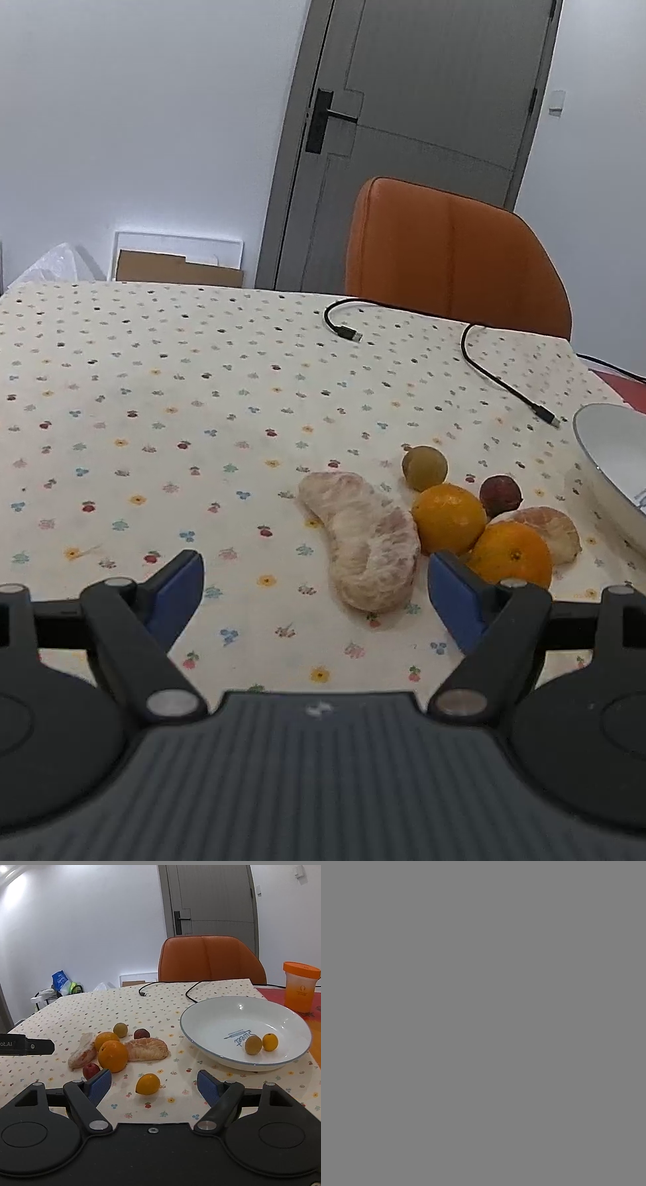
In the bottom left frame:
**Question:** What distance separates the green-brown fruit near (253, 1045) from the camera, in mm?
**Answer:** 216 mm

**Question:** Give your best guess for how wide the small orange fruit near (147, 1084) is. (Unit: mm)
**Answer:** 25 mm

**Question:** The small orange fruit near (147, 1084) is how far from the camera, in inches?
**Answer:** 7.5 in

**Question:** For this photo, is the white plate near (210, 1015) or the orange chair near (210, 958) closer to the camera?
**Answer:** the white plate

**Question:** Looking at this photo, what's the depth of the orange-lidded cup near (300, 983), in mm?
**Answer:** 298 mm

